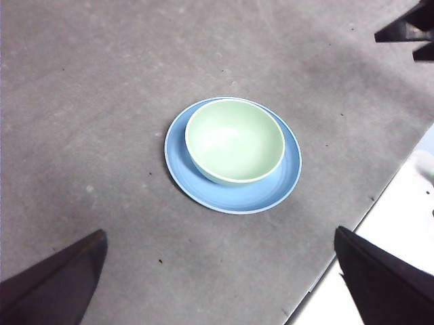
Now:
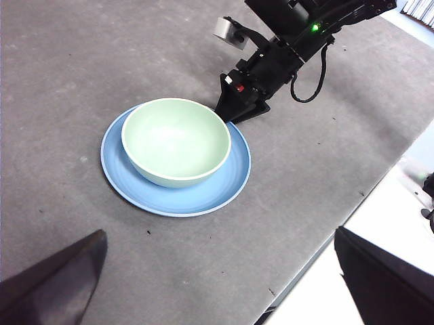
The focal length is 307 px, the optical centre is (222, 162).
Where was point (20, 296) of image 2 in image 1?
on the gripper
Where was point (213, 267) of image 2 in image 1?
[226, 293]
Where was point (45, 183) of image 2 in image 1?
[55, 219]
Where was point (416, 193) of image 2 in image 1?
[428, 192]
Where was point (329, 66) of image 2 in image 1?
[336, 51]
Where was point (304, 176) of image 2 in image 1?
[312, 184]
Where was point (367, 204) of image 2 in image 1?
[378, 209]
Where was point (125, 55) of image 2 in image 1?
[120, 63]
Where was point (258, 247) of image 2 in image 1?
[269, 267]
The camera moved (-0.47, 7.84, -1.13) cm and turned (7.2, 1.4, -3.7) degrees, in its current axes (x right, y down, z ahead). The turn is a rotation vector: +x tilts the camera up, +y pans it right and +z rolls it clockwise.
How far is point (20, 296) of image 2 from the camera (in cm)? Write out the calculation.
In image 1: it moves with the camera, so can't triangulate
Depth by eye ≈ 7.7 cm
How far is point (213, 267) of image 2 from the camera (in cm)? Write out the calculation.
In image 1: (226, 293)
Lens distortion: small
Corrected for the turn = (226, 293) rotated by (-7.2, -1.4, 3.7) degrees = (208, 341)
Disparity in y = 341 − 267 = 74 px
Pixels from centre = 341 − 162 = 179 px
Depth = (focal length × move down − pixels from centre × move ahead) / disparity = (307 × 7.84 − 179 × (-1.13)) / 74 = (2406.88 − (-202.27)) / 74 = 2609.15 / 74 = 35.3 cm
